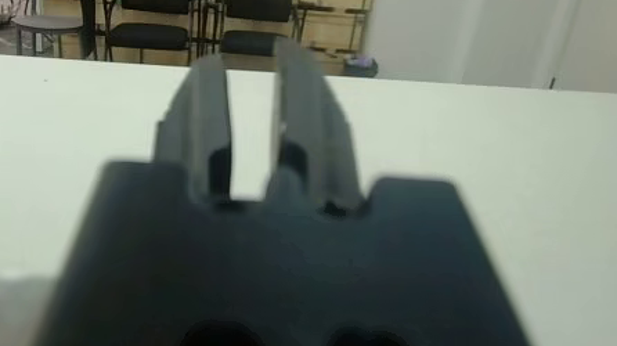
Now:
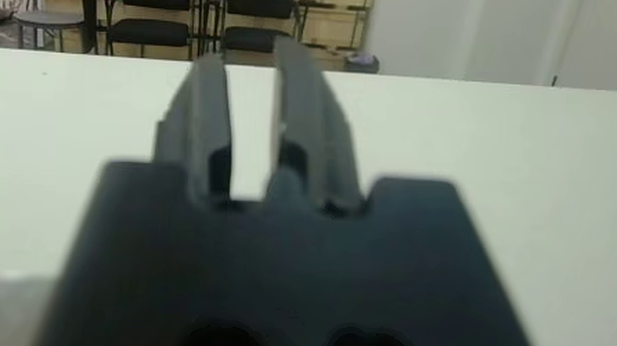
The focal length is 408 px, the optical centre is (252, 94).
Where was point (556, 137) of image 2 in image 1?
[557, 141]
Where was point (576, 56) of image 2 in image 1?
[574, 57]
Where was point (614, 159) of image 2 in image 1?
[615, 163]
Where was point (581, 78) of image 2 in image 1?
[579, 79]
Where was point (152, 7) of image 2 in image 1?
[151, 11]
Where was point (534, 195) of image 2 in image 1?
[536, 200]
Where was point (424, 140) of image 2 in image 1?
[425, 145]
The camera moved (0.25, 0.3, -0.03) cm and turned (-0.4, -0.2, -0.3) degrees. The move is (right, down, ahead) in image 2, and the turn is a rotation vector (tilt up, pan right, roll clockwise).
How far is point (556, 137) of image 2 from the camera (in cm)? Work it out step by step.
In image 1: (557, 141)
Lens distortion: small
Without the rotation = (557, 141) rotated by (0.4, 0.2, 0.3) degrees = (559, 140)
Disparity in x = 559 − 556 = 3 px, too small to triangulate
Estimated depth ≈ 48.9 cm
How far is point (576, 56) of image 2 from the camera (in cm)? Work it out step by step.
In image 1: (574, 57)
Lens distortion: small
Without the rotation = (574, 57) rotated by (0.4, 0.2, 0.3) degrees = (577, 56)
Disparity in x = 577 − 576 = 1 px, too small to triangulate
Estimated depth ≈ 231.0 cm
